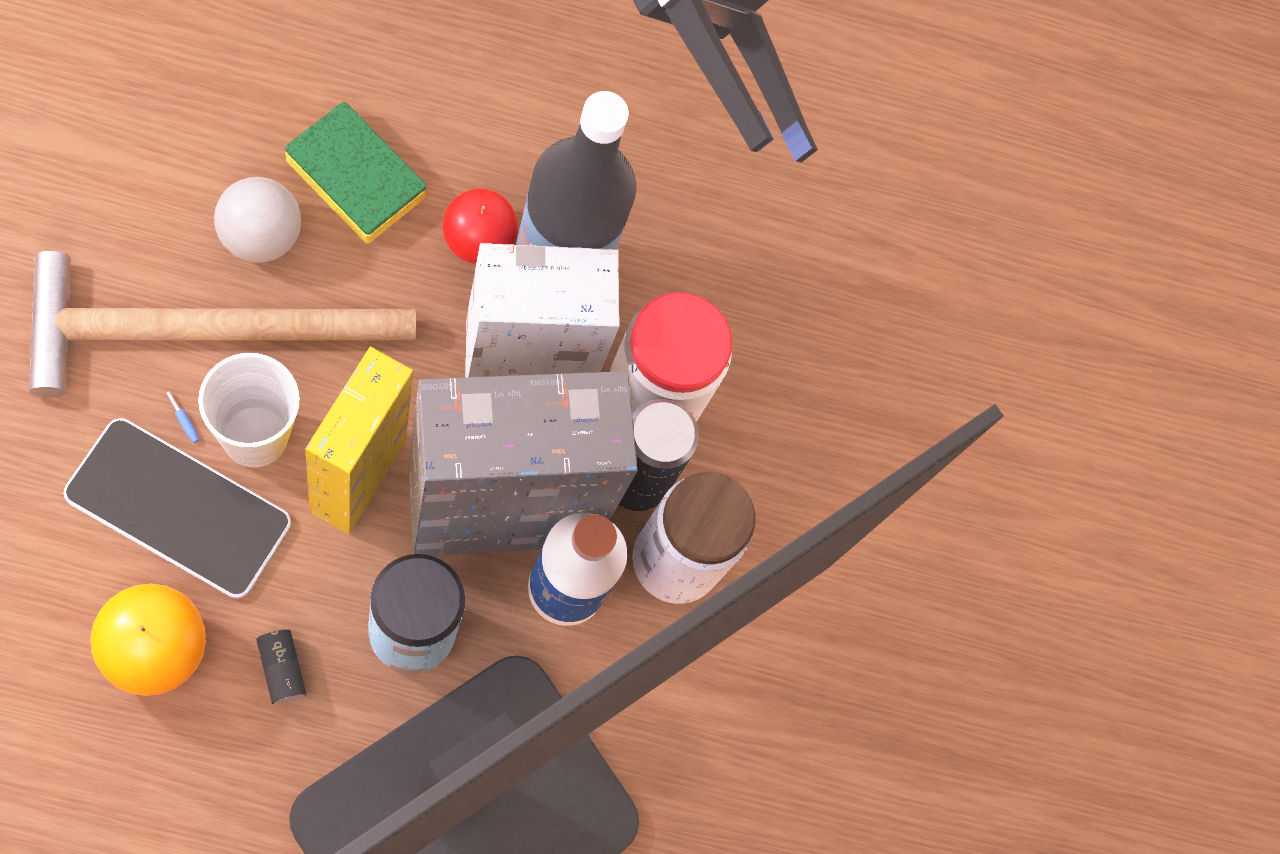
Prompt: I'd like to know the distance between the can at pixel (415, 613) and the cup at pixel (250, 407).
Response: 0.25 meters

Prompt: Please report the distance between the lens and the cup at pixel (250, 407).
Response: 1.42 meters

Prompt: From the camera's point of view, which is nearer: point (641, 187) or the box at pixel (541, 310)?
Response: The box at pixel (541, 310)

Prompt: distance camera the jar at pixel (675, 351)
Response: 1.34 meters

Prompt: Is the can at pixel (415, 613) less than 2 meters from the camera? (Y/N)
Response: Y

